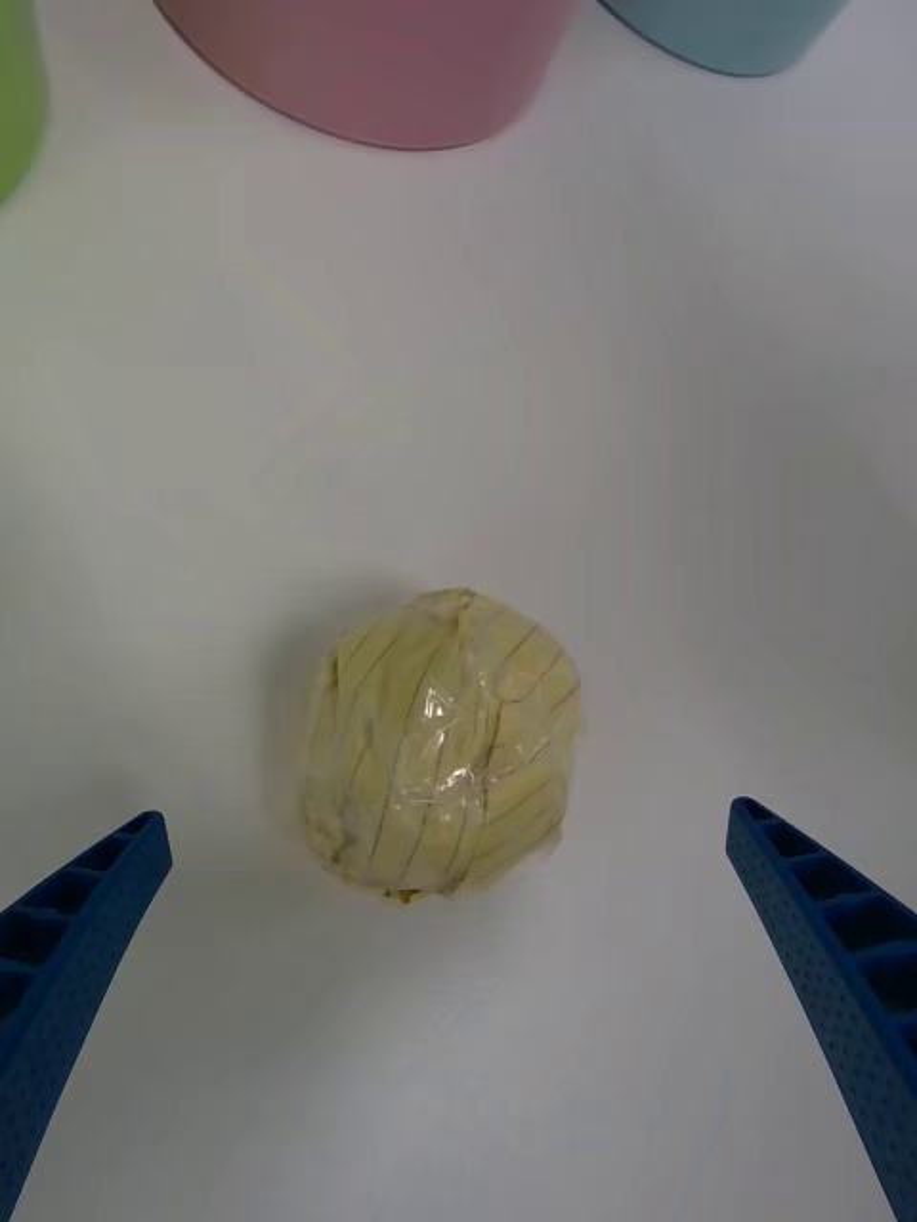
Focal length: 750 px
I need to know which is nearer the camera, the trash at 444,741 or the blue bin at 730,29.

trash

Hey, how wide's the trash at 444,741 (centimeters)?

5.8

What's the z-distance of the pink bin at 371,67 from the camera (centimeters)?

22.2

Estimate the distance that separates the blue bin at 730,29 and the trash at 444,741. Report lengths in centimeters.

32.7

